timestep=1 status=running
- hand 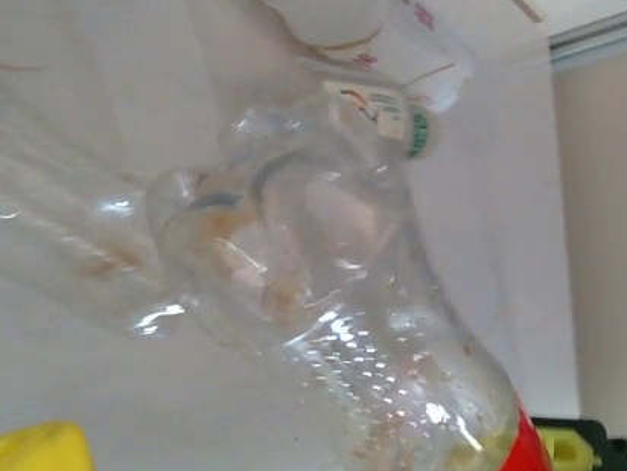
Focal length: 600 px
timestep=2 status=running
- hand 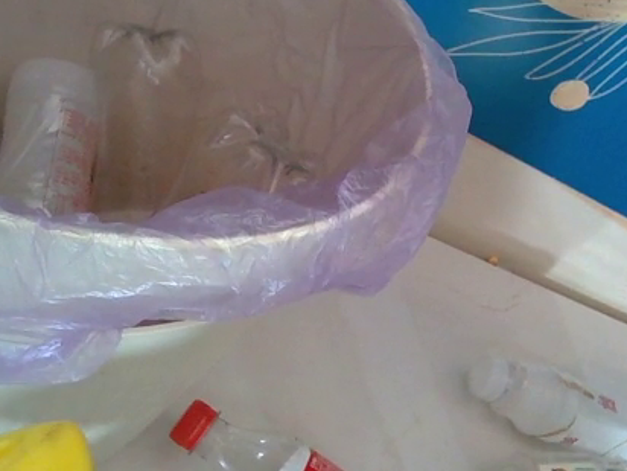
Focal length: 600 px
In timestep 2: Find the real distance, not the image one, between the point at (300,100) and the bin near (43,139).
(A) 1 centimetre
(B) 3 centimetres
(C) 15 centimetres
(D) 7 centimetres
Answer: (C)
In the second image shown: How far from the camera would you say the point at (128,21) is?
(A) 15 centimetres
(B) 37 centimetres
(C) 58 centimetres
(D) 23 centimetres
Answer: (B)
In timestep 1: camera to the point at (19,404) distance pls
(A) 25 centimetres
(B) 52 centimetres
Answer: (A)
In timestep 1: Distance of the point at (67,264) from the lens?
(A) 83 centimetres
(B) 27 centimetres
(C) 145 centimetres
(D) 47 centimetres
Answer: (B)
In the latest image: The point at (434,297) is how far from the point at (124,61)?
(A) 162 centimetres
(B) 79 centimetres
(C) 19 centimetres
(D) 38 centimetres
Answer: (D)
